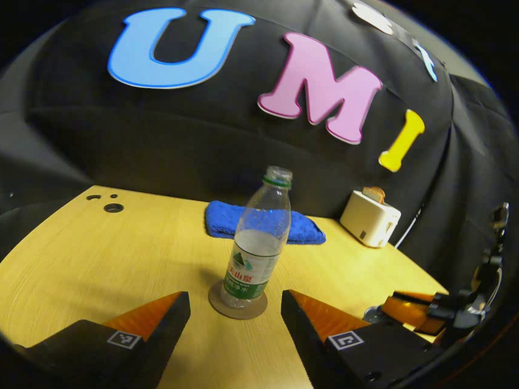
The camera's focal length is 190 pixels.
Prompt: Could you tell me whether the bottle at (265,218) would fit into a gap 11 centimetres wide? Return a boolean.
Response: true

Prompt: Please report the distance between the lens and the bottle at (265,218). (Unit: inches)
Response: approx. 8.3 inches

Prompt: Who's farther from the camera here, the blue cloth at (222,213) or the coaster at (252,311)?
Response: the blue cloth

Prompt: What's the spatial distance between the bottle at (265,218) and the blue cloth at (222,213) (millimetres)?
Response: approx. 296 millimetres

